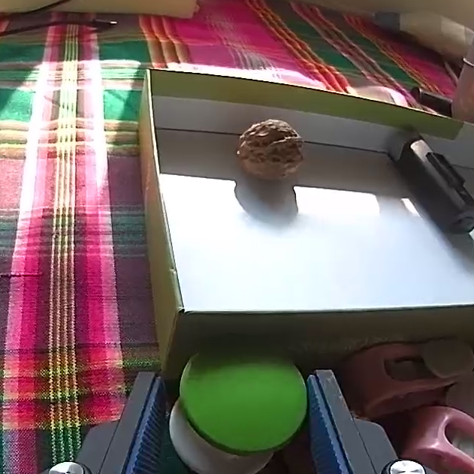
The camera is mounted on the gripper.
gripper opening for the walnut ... 3.1 centimetres
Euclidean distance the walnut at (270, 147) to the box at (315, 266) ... 6.0 centimetres
